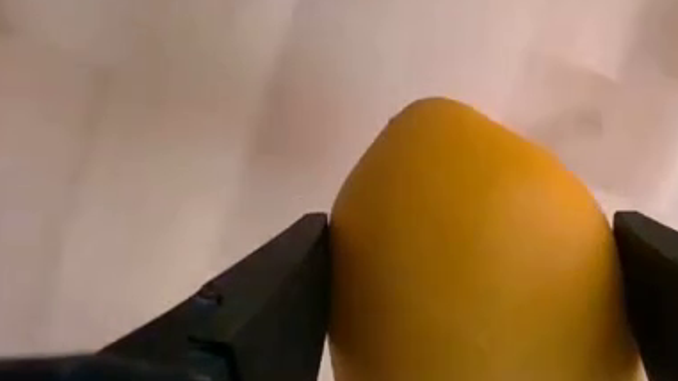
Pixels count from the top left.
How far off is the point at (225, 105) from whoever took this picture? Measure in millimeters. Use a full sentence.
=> The camera is separated from the point at (225, 105) by 205 mm.
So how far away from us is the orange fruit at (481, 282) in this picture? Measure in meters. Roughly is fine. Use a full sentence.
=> From the viewpoint of this photo, the orange fruit at (481, 282) is 0.09 m away.
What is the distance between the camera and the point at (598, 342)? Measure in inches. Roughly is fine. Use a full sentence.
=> The z-distance from the camera to the point at (598, 342) is 4 in.
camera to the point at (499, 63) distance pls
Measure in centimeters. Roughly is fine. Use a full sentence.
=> The estimated depth of the point at (499, 63) from the camera is 22 cm.
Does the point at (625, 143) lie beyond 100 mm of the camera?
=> yes
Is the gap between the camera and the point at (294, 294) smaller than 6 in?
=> yes
